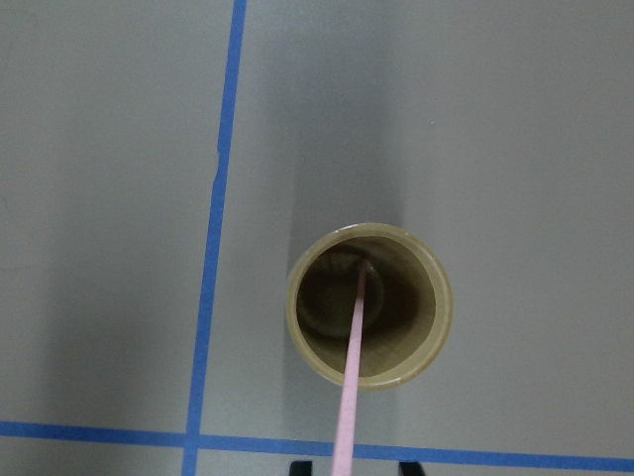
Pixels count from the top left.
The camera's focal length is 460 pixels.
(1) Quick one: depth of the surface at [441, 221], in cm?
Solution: 35.8 cm.
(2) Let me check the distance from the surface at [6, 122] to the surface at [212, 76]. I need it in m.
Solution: 0.158 m.
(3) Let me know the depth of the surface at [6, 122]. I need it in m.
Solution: 0.345 m.
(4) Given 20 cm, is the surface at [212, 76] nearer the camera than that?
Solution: No.
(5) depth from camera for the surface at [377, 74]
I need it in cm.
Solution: 36.6 cm.
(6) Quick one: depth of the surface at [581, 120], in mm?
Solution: 373 mm.
